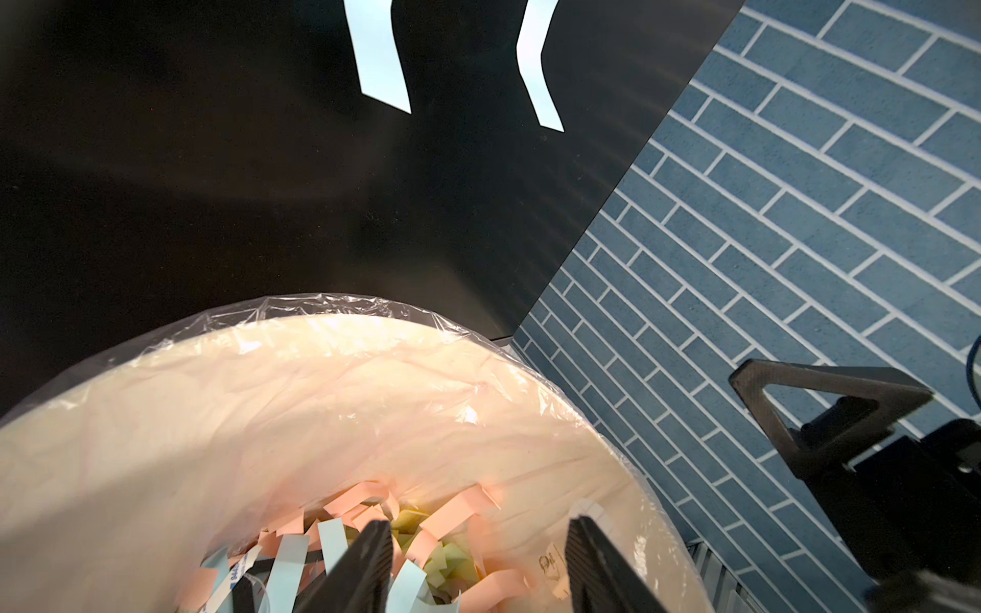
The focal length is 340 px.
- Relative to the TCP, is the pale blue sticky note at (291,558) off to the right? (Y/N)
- N
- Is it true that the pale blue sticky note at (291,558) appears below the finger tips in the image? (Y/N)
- Y
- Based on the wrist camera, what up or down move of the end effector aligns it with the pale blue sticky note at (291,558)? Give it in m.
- 0.153 m down
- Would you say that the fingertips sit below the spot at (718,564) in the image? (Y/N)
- N
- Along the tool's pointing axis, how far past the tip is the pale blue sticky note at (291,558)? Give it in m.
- roughly 0.082 m
